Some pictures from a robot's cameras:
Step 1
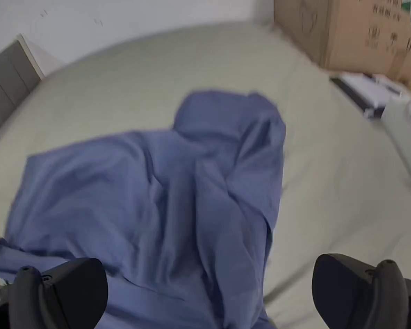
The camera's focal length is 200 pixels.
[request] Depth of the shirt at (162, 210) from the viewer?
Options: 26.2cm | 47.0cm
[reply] 26.2cm
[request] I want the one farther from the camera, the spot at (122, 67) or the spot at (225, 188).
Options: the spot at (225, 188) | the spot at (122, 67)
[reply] the spot at (122, 67)
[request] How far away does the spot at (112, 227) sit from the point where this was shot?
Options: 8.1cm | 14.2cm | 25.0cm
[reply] 25.0cm
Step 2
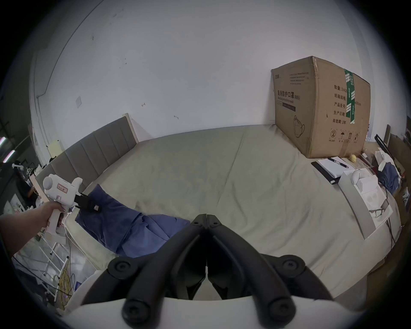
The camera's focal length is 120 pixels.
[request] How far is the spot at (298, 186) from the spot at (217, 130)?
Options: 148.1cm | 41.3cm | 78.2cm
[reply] 78.2cm
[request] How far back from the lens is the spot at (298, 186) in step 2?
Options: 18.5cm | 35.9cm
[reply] 35.9cm
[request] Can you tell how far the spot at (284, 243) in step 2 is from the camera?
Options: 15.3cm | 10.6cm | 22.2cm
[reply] 22.2cm
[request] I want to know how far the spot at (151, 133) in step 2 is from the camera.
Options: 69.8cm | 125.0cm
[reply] 125.0cm
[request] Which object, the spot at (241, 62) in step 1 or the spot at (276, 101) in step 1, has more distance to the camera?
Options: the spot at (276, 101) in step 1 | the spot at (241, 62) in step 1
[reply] the spot at (241, 62) in step 1
